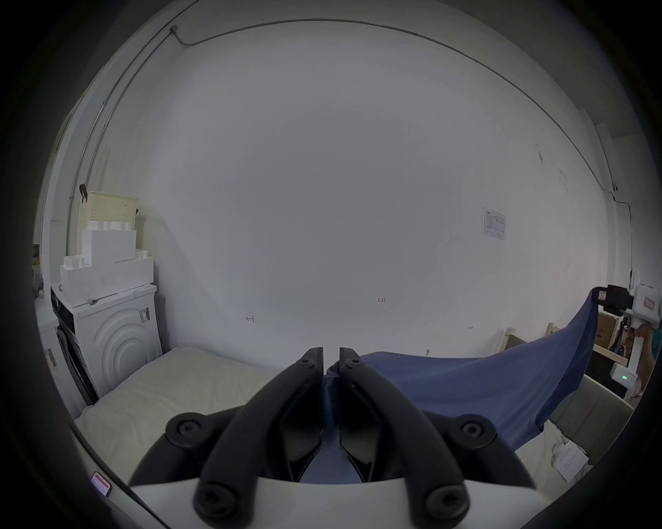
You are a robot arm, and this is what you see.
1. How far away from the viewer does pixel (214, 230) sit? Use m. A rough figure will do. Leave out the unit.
0.90
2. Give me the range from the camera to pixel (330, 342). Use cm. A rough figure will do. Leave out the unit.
95
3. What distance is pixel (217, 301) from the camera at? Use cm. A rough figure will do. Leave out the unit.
93
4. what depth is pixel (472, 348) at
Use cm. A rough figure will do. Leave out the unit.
96
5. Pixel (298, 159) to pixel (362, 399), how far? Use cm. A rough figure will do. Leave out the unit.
100
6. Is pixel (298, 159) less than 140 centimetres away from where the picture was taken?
Yes
